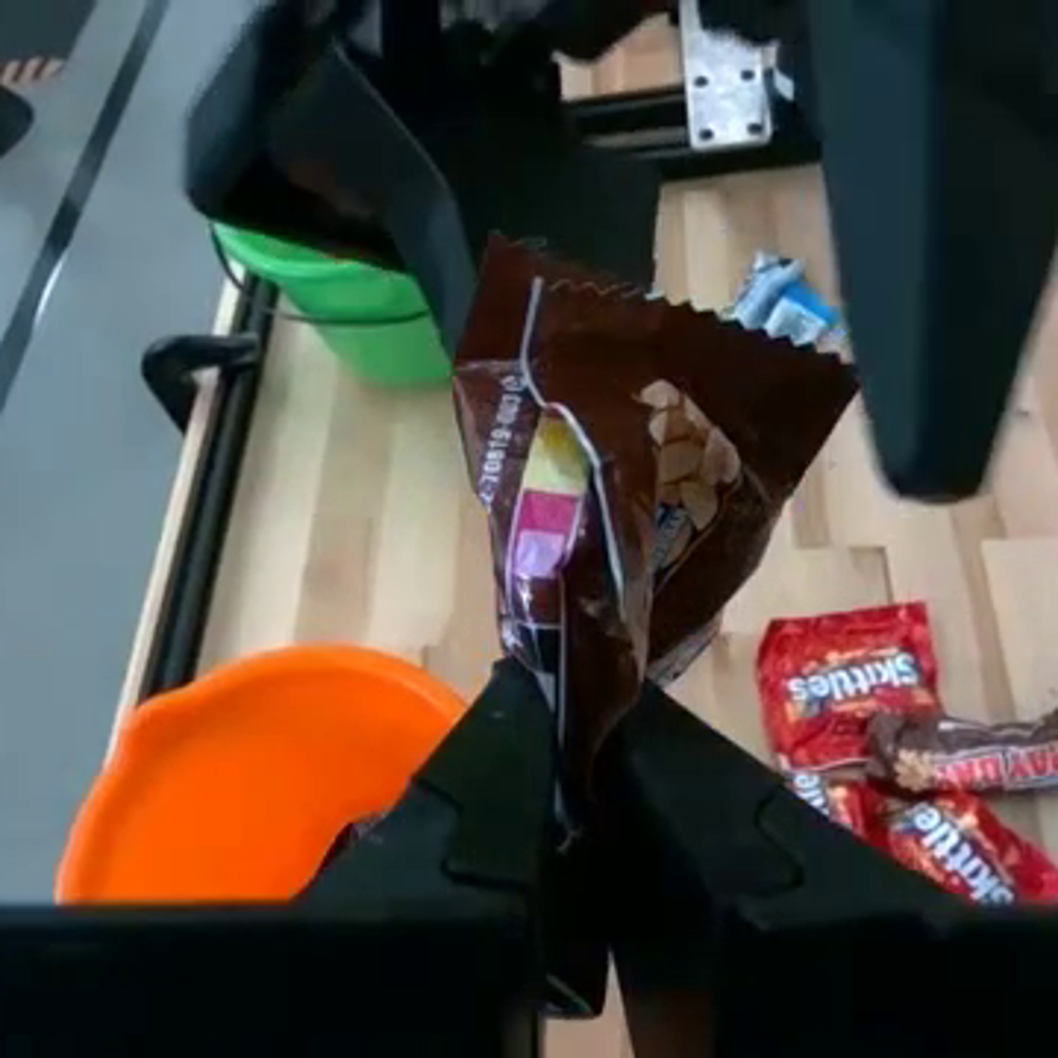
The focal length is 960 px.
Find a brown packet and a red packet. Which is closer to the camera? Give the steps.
Brown packet: at (648, 415), depth ≈ 9.8 cm
Red packet: at (844, 662), depth ≈ 43.8 cm
Compare the depths: 9.8 < 43.8
Closer: brown packet
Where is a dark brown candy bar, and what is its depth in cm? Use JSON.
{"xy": [936, 753], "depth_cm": 40.0}
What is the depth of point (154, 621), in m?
0.523
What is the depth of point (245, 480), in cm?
57.8
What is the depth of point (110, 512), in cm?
169.8
